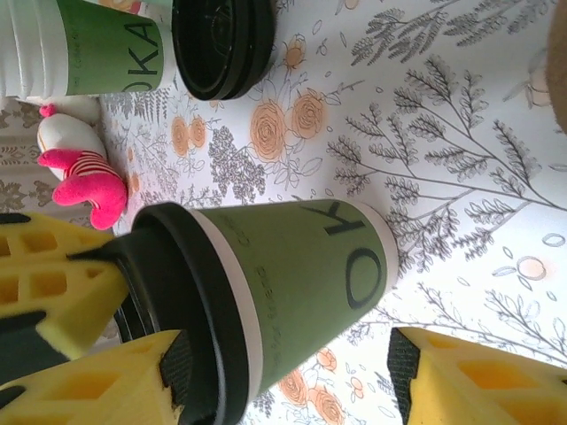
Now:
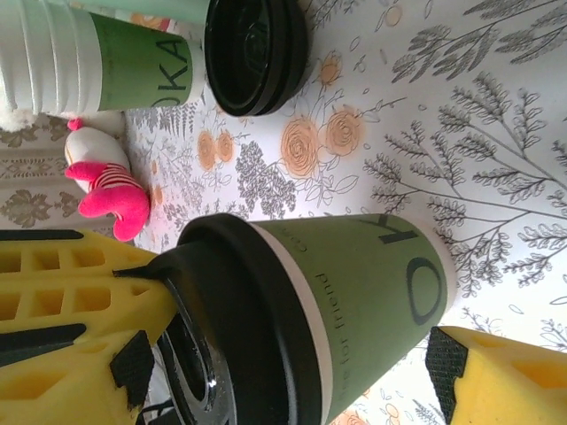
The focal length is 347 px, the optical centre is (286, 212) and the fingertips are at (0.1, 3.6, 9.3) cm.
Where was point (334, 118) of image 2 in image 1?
[299, 101]
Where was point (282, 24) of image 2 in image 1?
[244, 6]
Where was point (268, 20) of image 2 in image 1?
[231, 2]
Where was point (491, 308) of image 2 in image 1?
[441, 282]
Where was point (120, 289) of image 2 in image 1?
[75, 273]
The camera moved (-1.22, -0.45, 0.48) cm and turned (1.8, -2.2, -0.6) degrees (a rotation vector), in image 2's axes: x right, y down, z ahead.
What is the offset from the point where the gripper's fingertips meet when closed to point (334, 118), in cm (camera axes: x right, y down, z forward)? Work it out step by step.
Match in image 1: (299, 101)
Lens distortion: small
Corrected for the turn = (299, 101) rotated by (-1.8, 2.2, 0.6) degrees = (313, 113)
Shift in x = 313 - 334 = -21 px
Pixels from centre = 313 - 286 = 27 px
Depth = (focal length * move right - pixels from centre * move ahead) / shift = (347 * (-1.22) - 27 * 0.48) / (-21) = (-423.34 - 12.96) / (-21) = -436.3 / (-21) = 20.8 cm
Right of the camera = (x - centre x) * depth / focal length = (334 - 286) * 20.8 / 347 = 2.9 cm
Down from the camera = (y - centre y) * depth / focal length = (118 - 212) * 20.8 / 347 = -5.6 cm
From the fingertips = (right, down, depth) - fingertips = (2.9, -5.6, 20.8) - (0.1, 3.6, 9.3) = (2.8, -9.2, 11.5) cm
Between the fingers? no
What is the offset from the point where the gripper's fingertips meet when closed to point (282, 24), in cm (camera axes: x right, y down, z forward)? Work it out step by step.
Match in image 1: (244, 6)
Lens distortion: small
Corrected for the turn = (244, 6) rotated by (-1.8, 2.2, 0.6) degrees = (260, 21)
Shift in x = 260 - 282 = -22 px
Pixels from centre = 260 - 286 = -26 px
Depth = (focal length * move right - pixels from centre * move ahead) / shift = (347 * (-1.22) - (-26) * 0.48) / (-22) = (-423.34 - (-12.48)) / (-22) = -410.86 / (-22) = 18.7 cm
Right of the camera = (x - centre x) * depth / focal length = (282 - 286) * 18.7 / 347 = -0.2 cm
Down from the camera = (y - centre y) * depth / focal length = (24 - 212) * 18.7 / 347 = -10.1 cm
From the fingertips = (right, down, depth) - fingertips = (-0.2, -10.1, 18.7) - (0.1, 3.6, 9.3) = (-0.3, -13.7, 9.4) cm
Between the fingers? no
